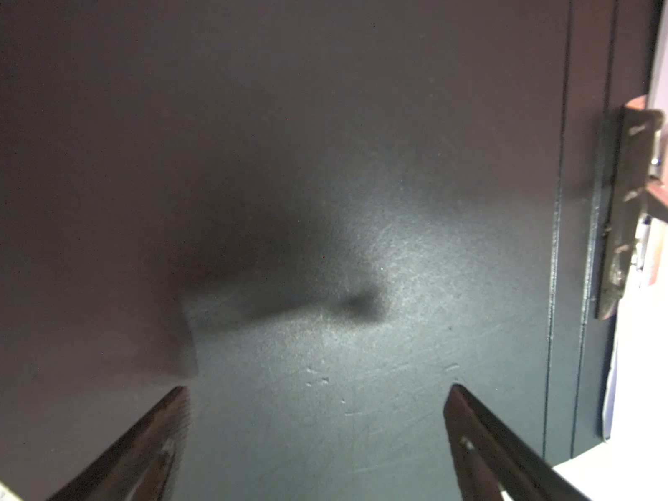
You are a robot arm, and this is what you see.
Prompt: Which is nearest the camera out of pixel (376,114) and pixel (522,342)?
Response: Pixel (376,114).

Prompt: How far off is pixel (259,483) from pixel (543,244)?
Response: About 0.161 metres.

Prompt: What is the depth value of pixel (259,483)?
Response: About 0.127 metres.

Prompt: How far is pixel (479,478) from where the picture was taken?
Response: About 0.084 metres.

